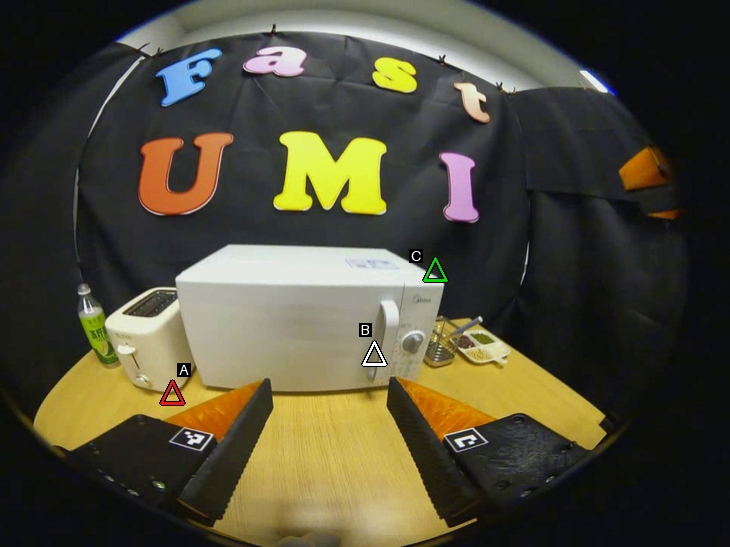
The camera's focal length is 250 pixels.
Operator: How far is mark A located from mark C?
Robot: 83.7 centimetres
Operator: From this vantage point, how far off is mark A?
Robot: 27.6 centimetres
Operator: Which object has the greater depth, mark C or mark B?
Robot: Mark C
